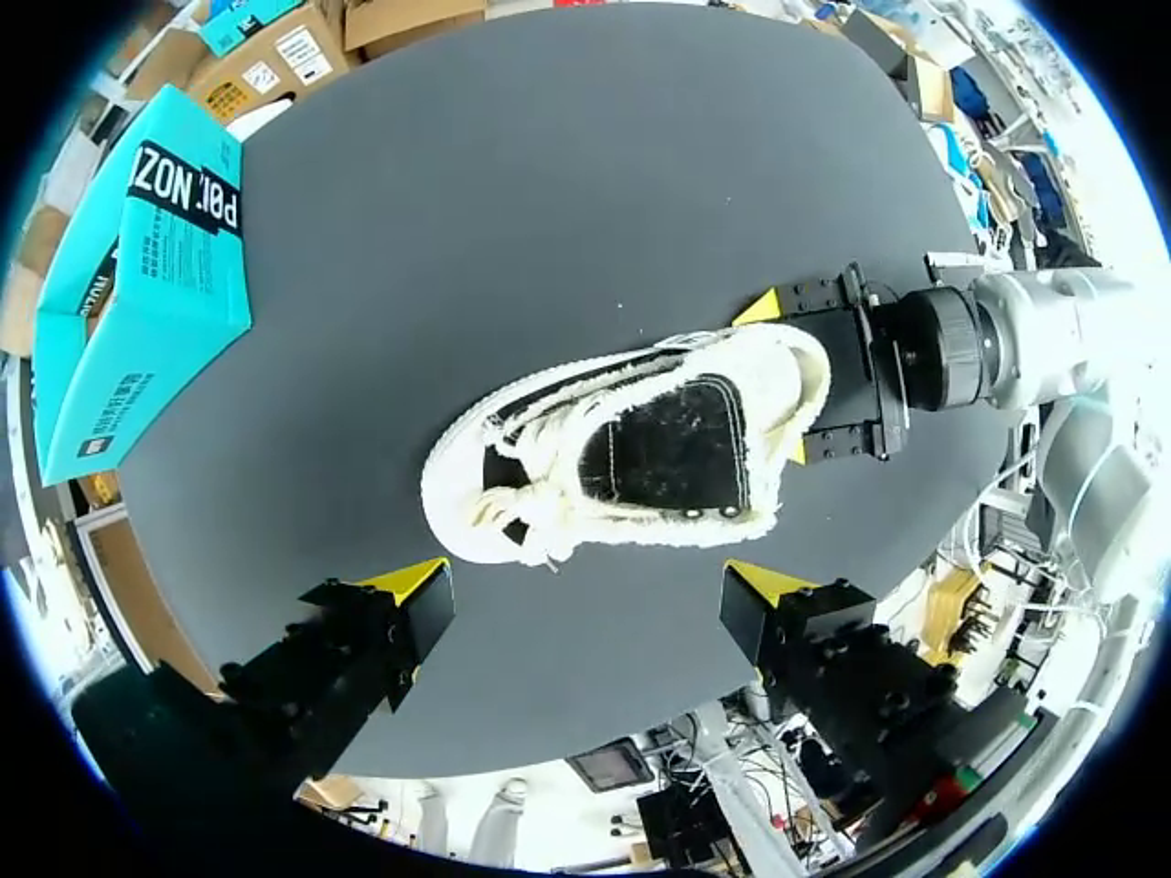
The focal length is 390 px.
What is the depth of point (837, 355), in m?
0.263
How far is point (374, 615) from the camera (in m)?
0.068
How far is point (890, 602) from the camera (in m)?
1.273
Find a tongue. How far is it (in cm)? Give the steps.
Position in the image: (672, 452)
Edge pixels: (588, 444), (743, 444)
Size in pixels = 743 - 588 = 155 px
Physical size: about 6.6 cm
Distance = focal length * physical size / size in pixels = 390 * 6.6 / 155 = 16.6 cm
